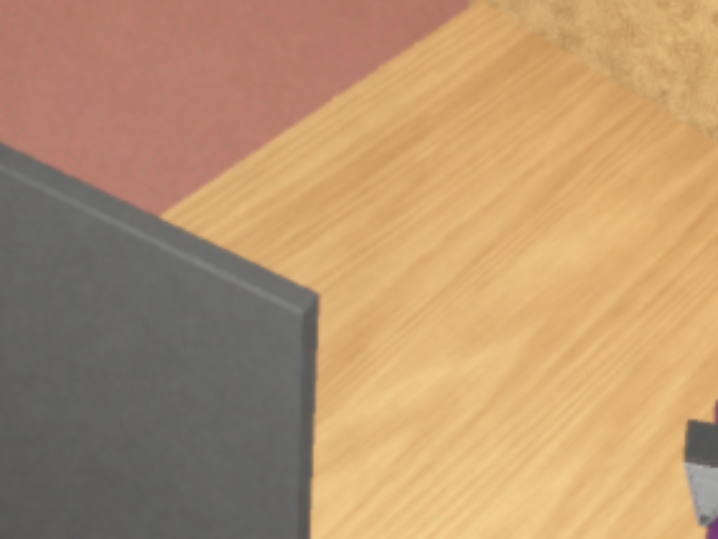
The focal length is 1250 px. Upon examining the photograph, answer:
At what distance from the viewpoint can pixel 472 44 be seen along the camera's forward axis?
3.730 feet

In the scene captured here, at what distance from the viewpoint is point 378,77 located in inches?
43.41

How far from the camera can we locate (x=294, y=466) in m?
0.347

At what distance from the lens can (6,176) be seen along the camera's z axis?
321mm

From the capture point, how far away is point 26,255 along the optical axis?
0.344 m
